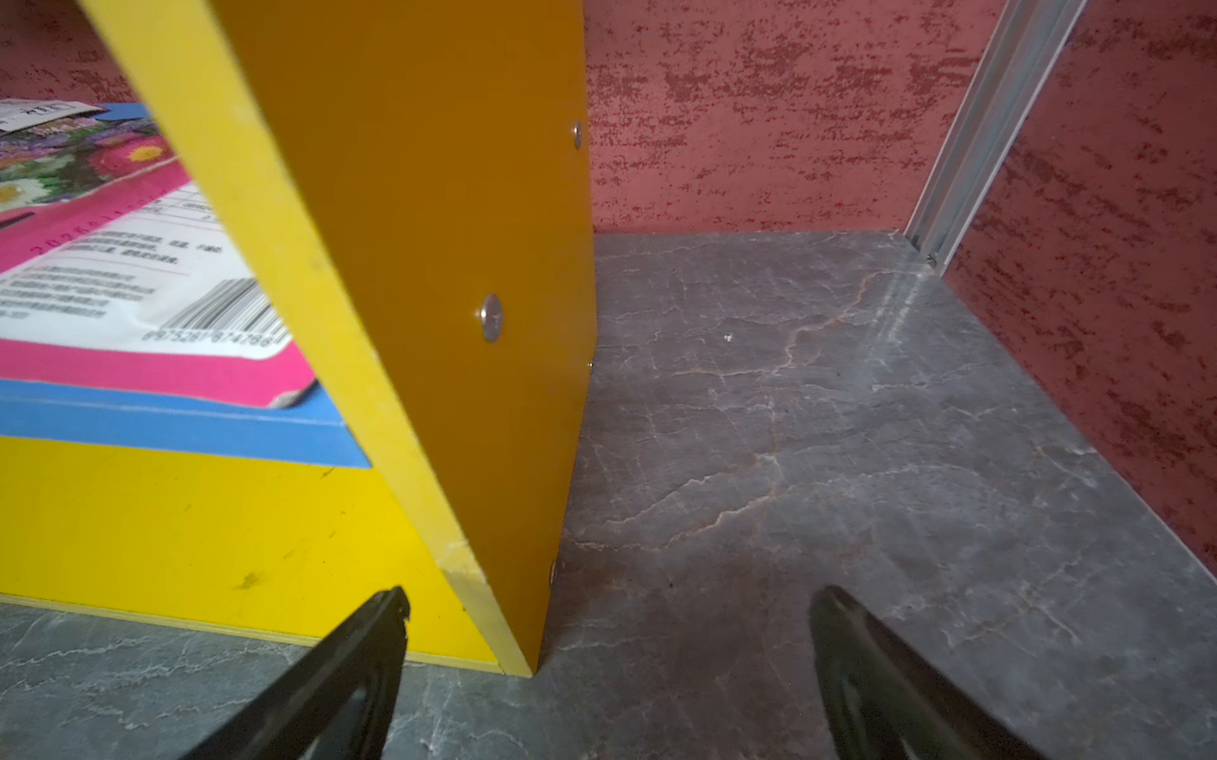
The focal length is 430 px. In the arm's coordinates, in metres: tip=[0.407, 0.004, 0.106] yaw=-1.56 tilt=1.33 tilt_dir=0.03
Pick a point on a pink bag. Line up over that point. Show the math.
Pink bag: at (132, 310)
Where the gripper would land: (616, 727)
Error right in the picture ~ -0.098 m
Error up in the picture ~ 0.037 m
Picture right, in the arm's axes = (cos(yaw), sin(yaw)) = (cos(-1.56), sin(-1.56)) = (0.011, -1.000)
Picture up, in the arm's axes = (-sin(yaw), cos(yaw)) = (1.000, 0.011)
Move = error right * picture right + error up * picture up = -0.098 * (0.011, -1.000) + 0.037 * (1.000, 0.011) = (0.036, 0.098) m
Target = tip + move = (0.407, 0.004) + (0.036, 0.098) = (0.443, 0.102) m
Distance to move = sqrt(0.036**2 + 0.098**2) = 0.104 m
Lined up already (within 0.02 m)? 0.104 >= 0.02, so no
